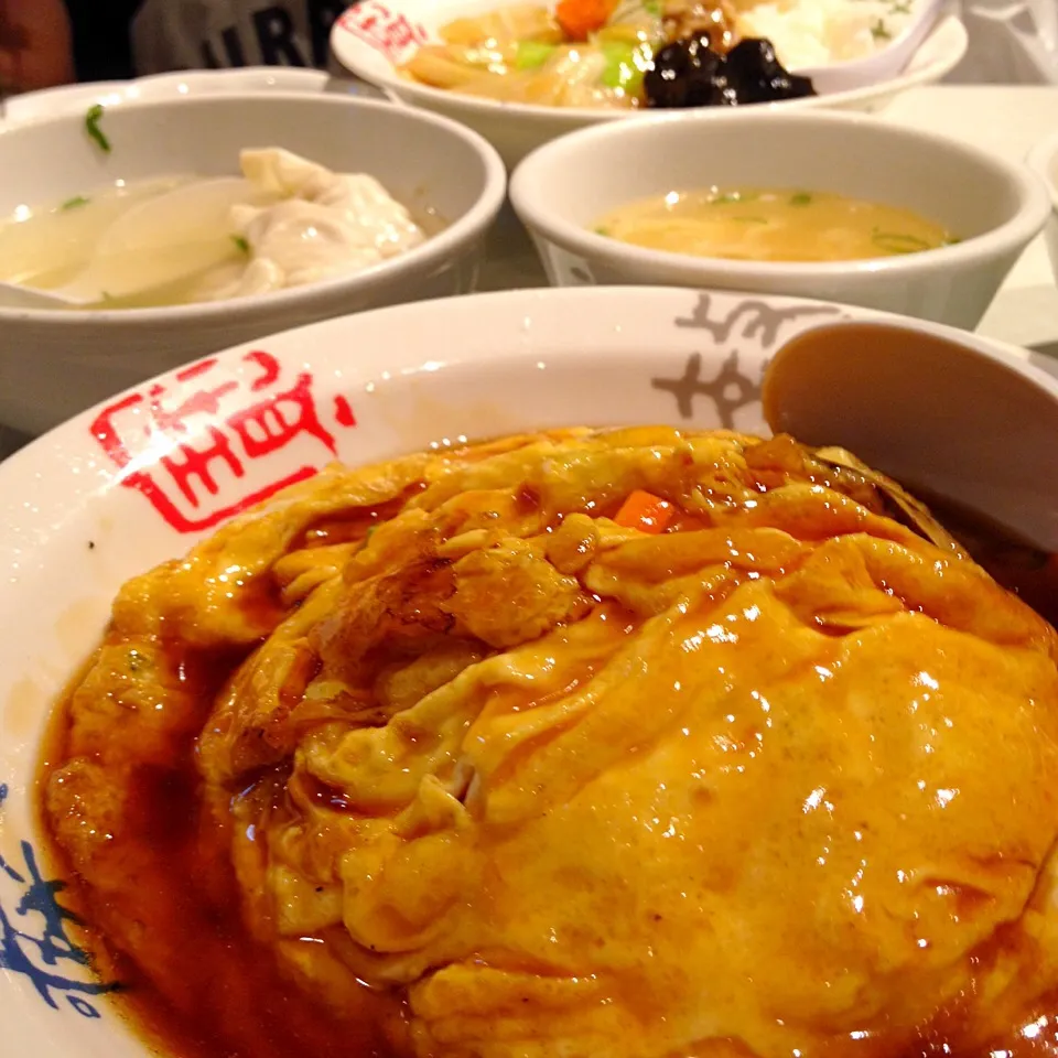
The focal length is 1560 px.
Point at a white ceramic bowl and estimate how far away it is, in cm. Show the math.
Position in the image: (801, 164)
Opposite edges: (510, 186), (1039, 222)
Size in the image = √((1039 - 510)² + (222 - 186)²) = 530 px
Physical size ≈ 11.6 cm
Distance from the camera = focal length · physical size / size in the image = 1560 · 11.6 / 530 = 34.1 cm
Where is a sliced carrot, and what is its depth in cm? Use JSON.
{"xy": [645, 513], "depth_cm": 23.1}
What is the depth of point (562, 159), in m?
0.342
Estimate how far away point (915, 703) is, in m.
0.209
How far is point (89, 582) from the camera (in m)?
0.254
